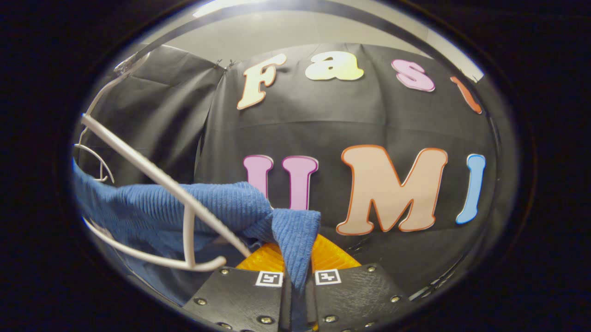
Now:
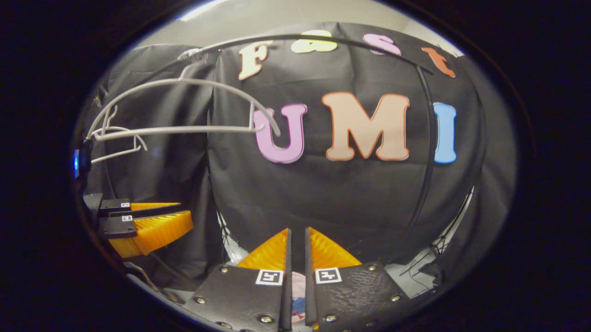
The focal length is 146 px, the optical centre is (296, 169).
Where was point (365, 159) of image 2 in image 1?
[384, 232]
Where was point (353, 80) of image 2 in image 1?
[384, 127]
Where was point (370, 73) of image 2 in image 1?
[403, 116]
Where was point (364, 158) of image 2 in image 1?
[382, 232]
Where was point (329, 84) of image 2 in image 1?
[351, 130]
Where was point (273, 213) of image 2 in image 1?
hidden
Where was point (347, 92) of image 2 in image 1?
[378, 146]
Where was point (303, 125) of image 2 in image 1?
[309, 188]
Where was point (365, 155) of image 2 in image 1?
[386, 228]
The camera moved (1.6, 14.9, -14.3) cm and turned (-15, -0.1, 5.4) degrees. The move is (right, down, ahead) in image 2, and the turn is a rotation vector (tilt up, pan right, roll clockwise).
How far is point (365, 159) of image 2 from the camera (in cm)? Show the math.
Match in image 1: (384, 232)
Lens distortion: too large to triangulate
Depth ~ 54.4 cm
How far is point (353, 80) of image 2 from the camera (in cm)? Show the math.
Match in image 1: (384, 127)
Lens distortion: too large to triangulate
Depth ~ 46.1 cm
